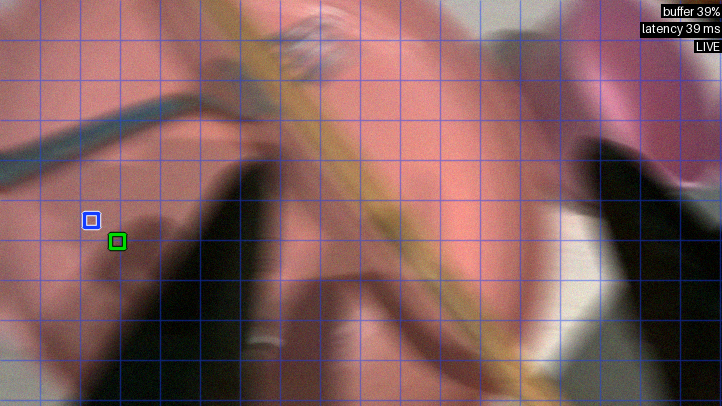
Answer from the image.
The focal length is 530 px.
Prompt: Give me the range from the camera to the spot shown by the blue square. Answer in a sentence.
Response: The z-distance from the camera to the spot shown by the blue square is 17.8 centimeters.

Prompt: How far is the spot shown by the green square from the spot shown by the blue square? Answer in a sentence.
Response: A string stretched from the spot shown by the green square to the spot shown by the blue square would measure 1.1 centimeters.

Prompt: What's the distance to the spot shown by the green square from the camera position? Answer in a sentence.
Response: From the lens, the spot shown by the green square is about 18.0 centimeters away.

